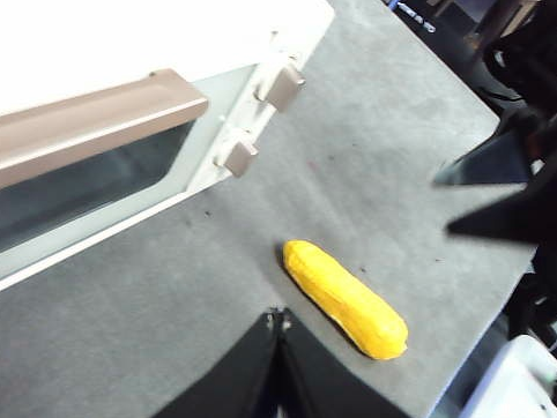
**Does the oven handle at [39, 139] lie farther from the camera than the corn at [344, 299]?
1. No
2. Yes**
1.

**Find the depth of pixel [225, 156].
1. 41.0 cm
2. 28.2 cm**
1.

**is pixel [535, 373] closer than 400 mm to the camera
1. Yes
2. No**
2.

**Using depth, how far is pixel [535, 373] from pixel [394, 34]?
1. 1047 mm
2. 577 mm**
2.

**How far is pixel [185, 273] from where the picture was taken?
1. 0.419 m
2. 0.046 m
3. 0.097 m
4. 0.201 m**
1.

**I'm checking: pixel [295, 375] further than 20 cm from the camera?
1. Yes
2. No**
2.

